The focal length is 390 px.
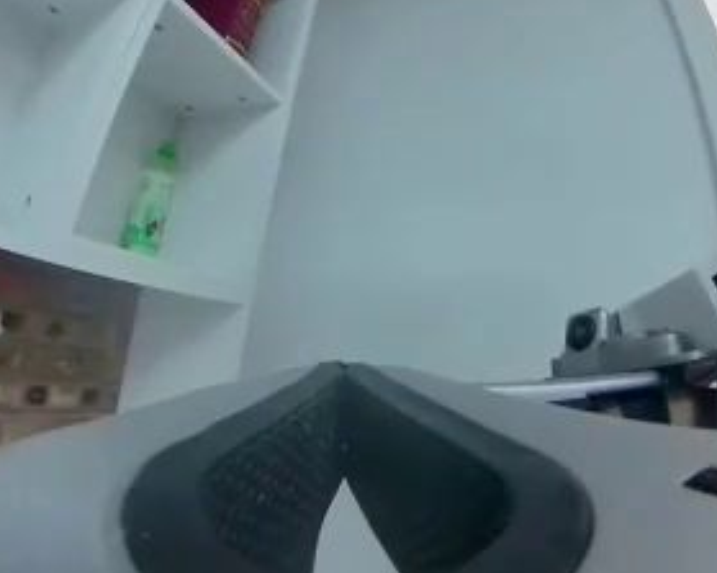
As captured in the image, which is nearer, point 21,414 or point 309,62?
point 21,414

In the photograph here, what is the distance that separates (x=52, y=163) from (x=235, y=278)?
29.5 cm

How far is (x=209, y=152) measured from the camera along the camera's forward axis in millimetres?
609

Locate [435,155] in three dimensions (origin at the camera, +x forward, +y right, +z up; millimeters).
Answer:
(809, 173, 281)

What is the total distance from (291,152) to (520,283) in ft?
2.129

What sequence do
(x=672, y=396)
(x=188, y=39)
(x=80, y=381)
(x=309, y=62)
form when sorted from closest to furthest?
(x=672, y=396), (x=188, y=39), (x=80, y=381), (x=309, y=62)

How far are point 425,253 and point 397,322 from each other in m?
0.151

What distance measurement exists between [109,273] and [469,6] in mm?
1010

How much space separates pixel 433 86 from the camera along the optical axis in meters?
0.832

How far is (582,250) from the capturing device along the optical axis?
2.210 feet

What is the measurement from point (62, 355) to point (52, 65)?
47.3 centimetres

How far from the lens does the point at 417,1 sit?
0.881 meters

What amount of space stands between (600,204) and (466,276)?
0.292 meters

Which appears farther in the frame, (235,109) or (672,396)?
(235,109)

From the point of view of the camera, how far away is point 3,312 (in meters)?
0.482

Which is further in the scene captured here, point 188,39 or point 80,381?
point 80,381

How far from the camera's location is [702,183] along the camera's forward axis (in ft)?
1.928

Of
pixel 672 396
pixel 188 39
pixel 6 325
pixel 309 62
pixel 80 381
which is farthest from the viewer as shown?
pixel 309 62

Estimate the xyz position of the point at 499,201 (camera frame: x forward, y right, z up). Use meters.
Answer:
(0.744, 0.285, 0.160)

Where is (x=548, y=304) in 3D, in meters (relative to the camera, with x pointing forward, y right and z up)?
(0.690, 0.345, -0.044)

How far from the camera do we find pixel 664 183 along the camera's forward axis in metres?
0.619

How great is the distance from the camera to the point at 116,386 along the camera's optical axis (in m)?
0.692

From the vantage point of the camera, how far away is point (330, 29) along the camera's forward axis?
990 mm
